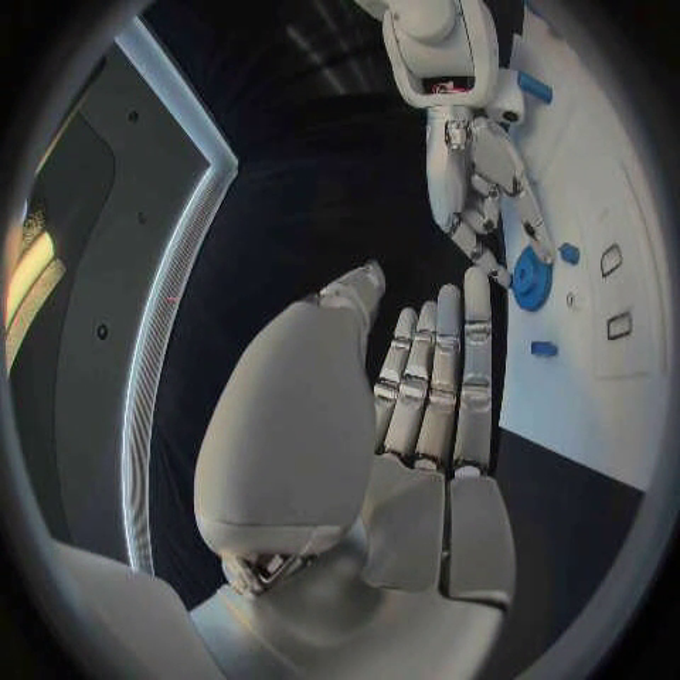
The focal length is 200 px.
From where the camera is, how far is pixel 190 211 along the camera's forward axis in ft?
2.81

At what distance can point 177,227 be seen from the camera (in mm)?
798

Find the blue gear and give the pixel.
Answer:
(530, 276)

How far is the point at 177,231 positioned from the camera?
801 millimetres

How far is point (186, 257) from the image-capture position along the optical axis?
0.84 metres

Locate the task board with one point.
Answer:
[594, 353]

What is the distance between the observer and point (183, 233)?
2.724 ft
